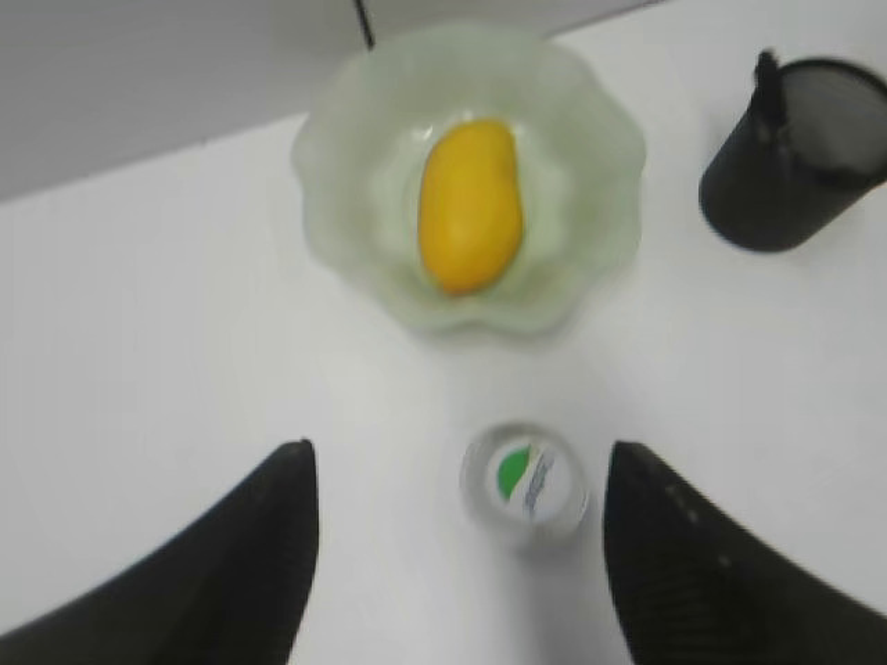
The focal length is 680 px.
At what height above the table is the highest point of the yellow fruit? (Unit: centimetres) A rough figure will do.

Around 5 cm

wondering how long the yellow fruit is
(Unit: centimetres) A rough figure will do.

Around 11 cm

